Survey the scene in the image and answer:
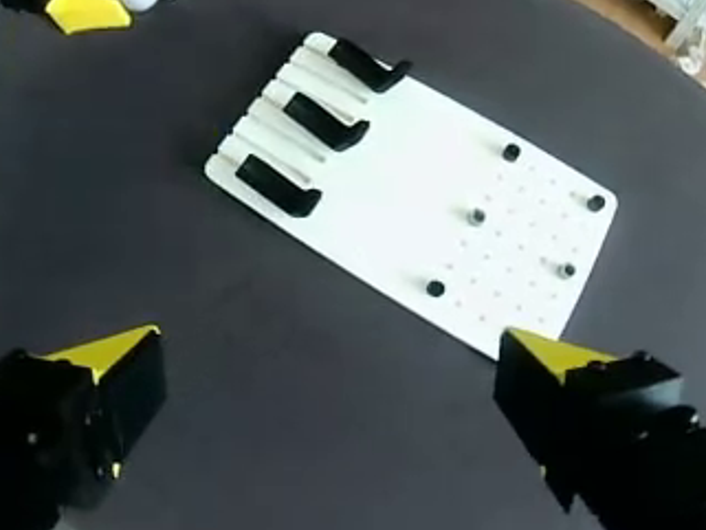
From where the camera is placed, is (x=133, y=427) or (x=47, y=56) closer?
(x=133, y=427)

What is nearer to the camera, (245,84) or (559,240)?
(559,240)

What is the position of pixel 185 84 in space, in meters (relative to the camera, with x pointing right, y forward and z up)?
(-0.149, 0.371, 0.156)

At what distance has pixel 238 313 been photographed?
1.103 ft

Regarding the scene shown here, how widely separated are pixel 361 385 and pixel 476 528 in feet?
0.479

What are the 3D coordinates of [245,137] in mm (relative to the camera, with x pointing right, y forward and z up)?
(-86, 352, 100)

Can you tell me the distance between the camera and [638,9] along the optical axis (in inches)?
46.84

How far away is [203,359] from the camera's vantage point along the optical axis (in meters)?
0.331

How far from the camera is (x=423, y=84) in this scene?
362 mm

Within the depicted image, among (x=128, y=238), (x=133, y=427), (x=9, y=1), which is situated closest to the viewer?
(x=133, y=427)

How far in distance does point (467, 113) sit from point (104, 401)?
13.33 inches

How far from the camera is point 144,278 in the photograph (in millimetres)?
342

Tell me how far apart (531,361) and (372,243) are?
0.245 metres

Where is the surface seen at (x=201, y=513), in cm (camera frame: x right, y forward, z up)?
(-11.3, 31.1, -19.8)

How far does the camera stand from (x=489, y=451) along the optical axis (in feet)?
1.025

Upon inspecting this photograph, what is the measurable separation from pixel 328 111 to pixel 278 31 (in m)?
0.116

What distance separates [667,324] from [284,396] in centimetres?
30.6

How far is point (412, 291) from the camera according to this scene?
1.078 ft

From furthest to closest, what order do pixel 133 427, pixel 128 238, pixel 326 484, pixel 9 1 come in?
pixel 128 238 → pixel 326 484 → pixel 9 1 → pixel 133 427

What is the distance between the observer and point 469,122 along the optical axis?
1.138ft

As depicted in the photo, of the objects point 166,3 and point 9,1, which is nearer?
point 9,1

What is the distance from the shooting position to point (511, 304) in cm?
32.3

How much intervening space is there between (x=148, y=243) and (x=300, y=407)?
173mm
